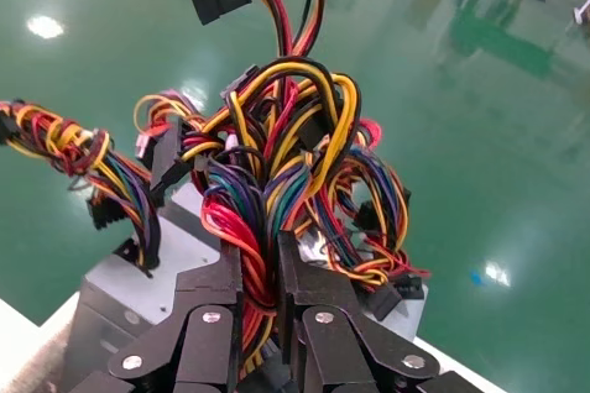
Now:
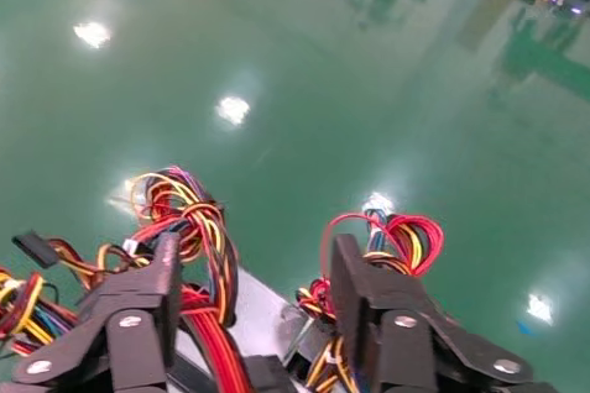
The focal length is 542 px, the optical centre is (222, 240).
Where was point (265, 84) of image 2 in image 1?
[226, 66]
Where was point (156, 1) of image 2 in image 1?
out of view
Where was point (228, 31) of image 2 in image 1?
[187, 17]
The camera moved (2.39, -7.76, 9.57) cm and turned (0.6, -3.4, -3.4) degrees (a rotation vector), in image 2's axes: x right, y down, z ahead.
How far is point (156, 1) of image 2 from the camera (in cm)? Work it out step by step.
Match in image 1: out of view, so can't triangulate
Estimated depth ≈ 270.1 cm
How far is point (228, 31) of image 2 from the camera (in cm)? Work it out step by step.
Match in image 1: (187, 17)
Lens distortion: small
Corrected for the turn = (187, 17) rotated by (-0.6, 3.4, 3.4) degrees = (232, 23)
Disparity in y = 23 - 31 = -8 px, too small to triangulate
Estimated depth ≈ 271.6 cm
